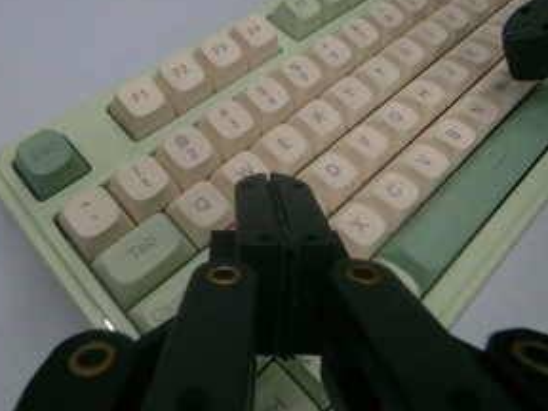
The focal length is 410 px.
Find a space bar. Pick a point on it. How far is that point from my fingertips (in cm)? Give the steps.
Where the fingertips would meet: at (259, 212), depth ≈ 11.4 cm
Space bar: at (430, 238), depth ≈ 13.0 cm
Forward = object depth - fingertip depth = 13.0 - 11.4 = 1.6 cm
Right of the fingertips ≈ 5.6 cm
Down from the fingertips ≈ 1.0 cm
Distance = sqrt(forward^2 + right^2 + down^2) = sqrt(1.6^2 + 5.6^2 + 1.0^2) = 5.9 cm
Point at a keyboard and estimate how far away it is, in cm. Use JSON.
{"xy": [347, 90], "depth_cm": 16.0}
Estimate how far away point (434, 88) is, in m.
0.164
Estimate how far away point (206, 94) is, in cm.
15.7
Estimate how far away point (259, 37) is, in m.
0.167
